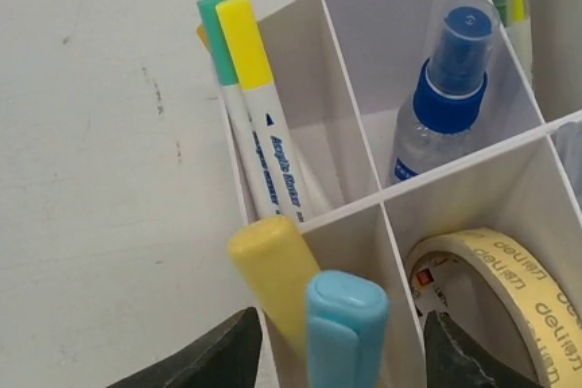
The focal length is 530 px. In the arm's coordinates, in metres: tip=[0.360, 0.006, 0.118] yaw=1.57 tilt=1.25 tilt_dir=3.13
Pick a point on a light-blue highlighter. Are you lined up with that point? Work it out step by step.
Light-blue highlighter: at (344, 380)
Spot straight below the gripper: (340, 325)
Offset right in the image ≈ 0.001 m
Offset up in the image ≈ -0.015 m
Image right, in the arm's axes = (cos(yaw), sin(yaw)) = (cos(1.57), sin(1.57)) = (0.001, 1.000)
Image up, in the arm's axes = (-sin(yaw), cos(yaw)) = (-1.000, 0.001)
Move = offset right · image right + offset up · image up = 0.001 · (0.001, 1.000) + (-0.015) · (-1.000, 0.001) = (0.015, 0.001) m
New position = tip + move = (0.360, 0.006) + (0.015, 0.001) = (0.375, 0.007) m
Distance to move = √(0.015² + 0.001²) = 0.015 m
Lined up (within 0.02 m)? 0.015 < 0.02, so yes
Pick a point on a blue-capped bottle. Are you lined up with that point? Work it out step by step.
Blue-capped bottle: at (443, 84)
Spot straight below the gripper: (340, 325)
Offset right in the image ≈ 0.030 m
Offset up in the image ≈ 0.073 m
Image right, in the arm's axes = (cos(yaw), sin(yaw)) = (cos(1.57), sin(1.57)) = (0.001, 1.000)
Image up, in the arm's axes = (-sin(yaw), cos(yaw)) = (-1.000, 0.001)
Move = offset right · image right + offset up · image up = 0.030 · (0.001, 1.000) + 0.073 · (-1.000, 0.001) = (-0.073, 0.030) m
New position = tip + move = (0.360, 0.006) + (-0.073, 0.030) = (0.287, 0.036) m
Distance to move = √((-0.073)² + 0.030²) = 0.079 m
Lined up (within 0.02 m)? 0.079 ≥ 0.02, so no
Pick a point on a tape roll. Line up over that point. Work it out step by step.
Tape roll: at (523, 305)
Spot straight below the gripper: (340, 325)
Offset right in the image ≈ 0.055 m
Offset up in the image ≈ 0.009 m
Image right, in the arm's axes = (cos(yaw), sin(yaw)) = (cos(1.57), sin(1.57)) = (0.001, 1.000)
Image up, in the arm's axes = (-sin(yaw), cos(yaw)) = (-1.000, 0.001)
Move = offset right · image right + offset up · image up = 0.055 · (0.001, 1.000) + 0.009 · (-1.000, 0.001) = (-0.009, 0.055) m
New position = tip + move = (0.360, 0.006) + (-0.009, 0.055) = (0.351, 0.061) m
Distance to move = √((-0.009)² + 0.055²) = 0.056 m
Lined up to begin with (within 0.02 m)? 0.056 ≥ 0.02, so no
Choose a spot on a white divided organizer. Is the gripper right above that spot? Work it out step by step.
White divided organizer: at (469, 179)
Spot straight below the gripper: (340, 325)
Offset right in the image ≈ 0.041 m
Offset up in the image ≈ 0.050 m
Image right, in the arm's axes = (cos(yaw), sin(yaw)) = (cos(1.57), sin(1.57)) = (0.001, 1.000)
Image up, in the arm's axes = (-sin(yaw), cos(yaw)) = (-1.000, 0.001)
Move = offset right · image right + offset up · image up = 0.041 · (0.001, 1.000) + 0.050 · (-1.000, 0.001) = (-0.050, 0.041) m
New position = tip + move = (0.360, 0.006) + (-0.050, 0.041) = (0.310, 0.047) m
Distance to move = √((-0.050)² + 0.041²) = 0.065 m
Lined up (within 0.02 m)? 0.065 ≥ 0.02, so no
